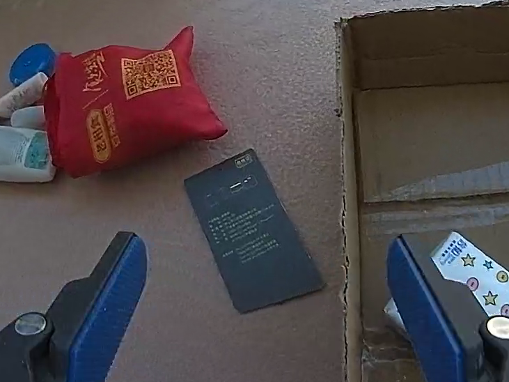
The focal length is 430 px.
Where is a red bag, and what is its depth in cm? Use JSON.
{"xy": [124, 111], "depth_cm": 25.4}
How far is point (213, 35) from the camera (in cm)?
33.7
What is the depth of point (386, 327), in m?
0.198
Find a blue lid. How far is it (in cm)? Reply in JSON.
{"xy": [33, 60], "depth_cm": 35.7}
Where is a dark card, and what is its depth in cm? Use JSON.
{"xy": [251, 230], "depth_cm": 24.6}
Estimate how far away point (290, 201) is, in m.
0.251
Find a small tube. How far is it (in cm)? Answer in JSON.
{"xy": [21, 94], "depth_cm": 33.0}
